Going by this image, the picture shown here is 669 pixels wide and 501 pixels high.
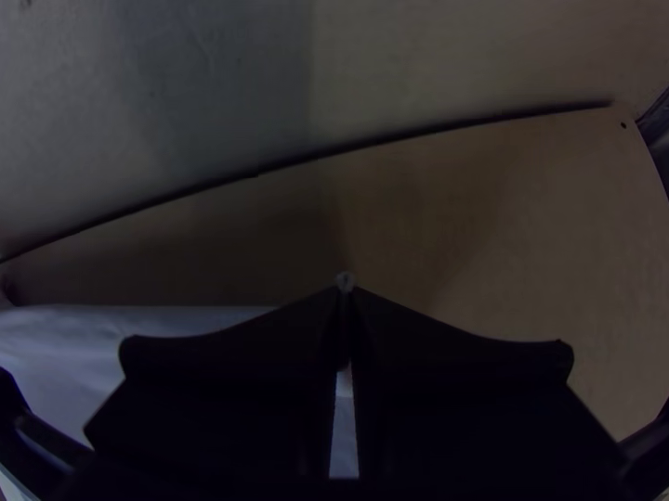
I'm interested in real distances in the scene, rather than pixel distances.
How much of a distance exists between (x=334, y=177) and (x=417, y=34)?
10.5 centimetres

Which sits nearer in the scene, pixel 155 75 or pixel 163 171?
pixel 155 75

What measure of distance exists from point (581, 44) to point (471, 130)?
0.106 metres

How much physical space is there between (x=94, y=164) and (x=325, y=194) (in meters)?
0.175

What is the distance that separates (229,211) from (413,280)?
0.425 feet

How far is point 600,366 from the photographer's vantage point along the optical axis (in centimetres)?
15.1

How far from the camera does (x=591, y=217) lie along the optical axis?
0.560 ft

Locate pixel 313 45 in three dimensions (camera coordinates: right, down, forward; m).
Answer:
(-0.011, -0.097, 0.130)

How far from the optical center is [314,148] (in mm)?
219

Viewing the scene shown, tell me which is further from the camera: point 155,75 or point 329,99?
point 329,99

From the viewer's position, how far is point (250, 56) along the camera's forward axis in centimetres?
12.9

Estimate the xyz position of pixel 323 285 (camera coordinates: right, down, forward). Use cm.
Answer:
(-0.6, 2.1, 19.4)

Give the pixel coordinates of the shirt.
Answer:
(87, 338)

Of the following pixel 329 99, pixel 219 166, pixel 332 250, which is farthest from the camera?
pixel 219 166

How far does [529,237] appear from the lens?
0.178 m

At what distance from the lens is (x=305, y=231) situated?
0.202 m

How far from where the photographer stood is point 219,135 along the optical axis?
0.186 metres

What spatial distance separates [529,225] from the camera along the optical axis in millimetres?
179
